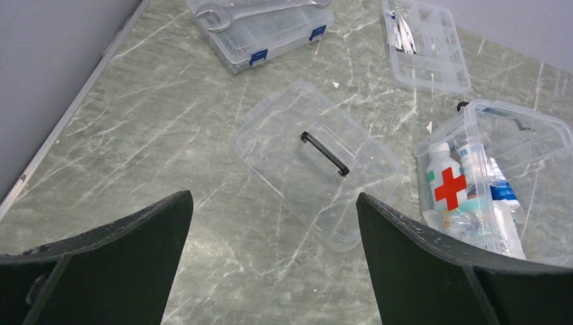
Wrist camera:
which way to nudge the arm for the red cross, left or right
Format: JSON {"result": "right"}
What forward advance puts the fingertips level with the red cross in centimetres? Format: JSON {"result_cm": 14.4}
